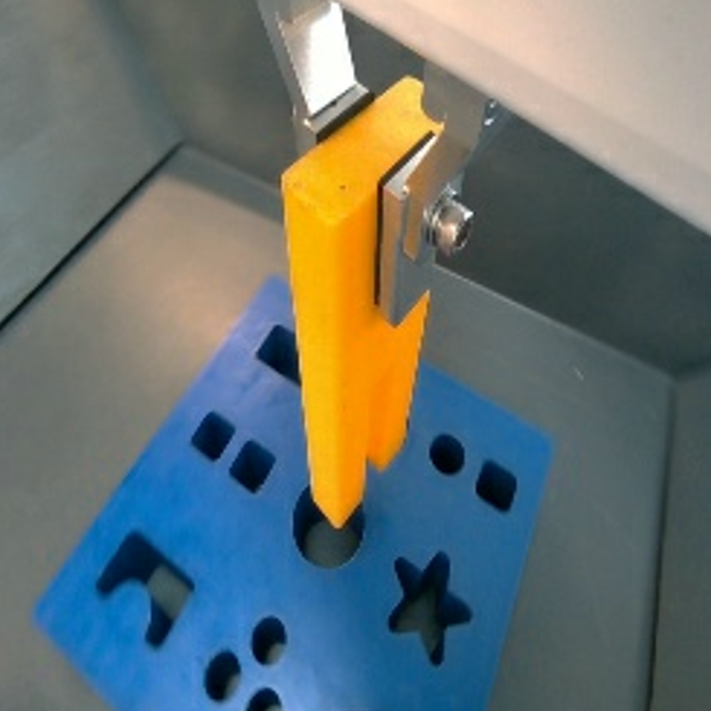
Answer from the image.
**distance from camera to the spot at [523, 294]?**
414 mm

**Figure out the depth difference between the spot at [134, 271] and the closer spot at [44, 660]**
156 mm

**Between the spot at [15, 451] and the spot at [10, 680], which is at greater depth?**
the spot at [15, 451]

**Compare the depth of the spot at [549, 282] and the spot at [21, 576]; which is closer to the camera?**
the spot at [21, 576]

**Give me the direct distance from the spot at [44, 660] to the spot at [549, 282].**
428 mm

